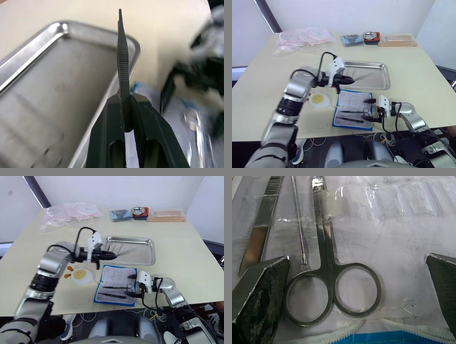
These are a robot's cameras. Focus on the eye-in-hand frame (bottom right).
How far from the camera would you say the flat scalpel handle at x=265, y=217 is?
119 mm.

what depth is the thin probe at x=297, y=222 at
118 mm.

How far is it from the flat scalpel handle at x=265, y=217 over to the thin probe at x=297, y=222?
21 mm.

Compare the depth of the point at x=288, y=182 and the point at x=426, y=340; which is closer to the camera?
The point at x=426, y=340.

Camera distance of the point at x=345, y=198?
129 mm.

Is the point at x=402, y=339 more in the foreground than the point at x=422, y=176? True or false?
True.

